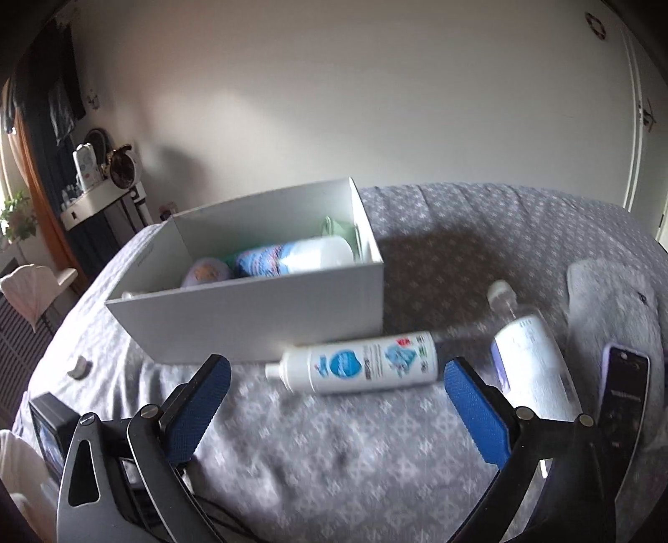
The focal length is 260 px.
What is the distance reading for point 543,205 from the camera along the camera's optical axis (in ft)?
1.407

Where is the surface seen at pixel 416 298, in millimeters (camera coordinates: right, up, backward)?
(100, -23, -300)

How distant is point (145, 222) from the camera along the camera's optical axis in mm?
1109

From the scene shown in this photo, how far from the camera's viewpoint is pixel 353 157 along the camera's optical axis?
1.021m

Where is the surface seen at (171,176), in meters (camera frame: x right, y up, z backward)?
(-0.876, 0.548, -1.089)

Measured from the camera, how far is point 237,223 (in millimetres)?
363

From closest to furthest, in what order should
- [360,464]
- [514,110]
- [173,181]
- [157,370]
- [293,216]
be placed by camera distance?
1. [360,464]
2. [157,370]
3. [293,216]
4. [514,110]
5. [173,181]

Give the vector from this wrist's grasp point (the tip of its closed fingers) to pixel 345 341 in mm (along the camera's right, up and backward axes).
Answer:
(9, -23, -110)

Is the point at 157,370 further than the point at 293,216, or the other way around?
the point at 293,216

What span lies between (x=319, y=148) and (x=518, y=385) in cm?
109.7

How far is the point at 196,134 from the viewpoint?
96.1 cm

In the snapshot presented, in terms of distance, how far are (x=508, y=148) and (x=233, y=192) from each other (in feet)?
4.446

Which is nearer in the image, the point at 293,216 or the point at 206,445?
the point at 206,445

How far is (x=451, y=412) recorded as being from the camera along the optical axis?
18.8cm

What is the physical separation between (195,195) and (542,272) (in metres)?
1.434

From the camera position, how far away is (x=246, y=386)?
240 millimetres

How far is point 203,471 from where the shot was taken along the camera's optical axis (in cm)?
16.7

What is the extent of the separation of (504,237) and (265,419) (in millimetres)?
443

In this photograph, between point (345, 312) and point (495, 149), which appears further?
point (495, 149)

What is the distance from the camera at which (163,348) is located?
0.806 ft

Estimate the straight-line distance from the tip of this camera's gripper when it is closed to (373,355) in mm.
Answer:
86

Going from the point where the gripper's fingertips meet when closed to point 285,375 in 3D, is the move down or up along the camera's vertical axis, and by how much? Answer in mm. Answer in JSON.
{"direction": "down", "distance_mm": 48}

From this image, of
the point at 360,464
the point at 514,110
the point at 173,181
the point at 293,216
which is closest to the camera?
the point at 360,464

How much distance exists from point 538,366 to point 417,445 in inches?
4.65

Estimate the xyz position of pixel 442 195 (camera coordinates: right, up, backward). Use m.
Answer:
(0.237, 0.184, -0.505)

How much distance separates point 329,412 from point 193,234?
0.333 m

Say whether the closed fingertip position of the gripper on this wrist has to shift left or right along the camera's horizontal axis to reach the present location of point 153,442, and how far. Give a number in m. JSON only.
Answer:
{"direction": "left", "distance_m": 0.052}
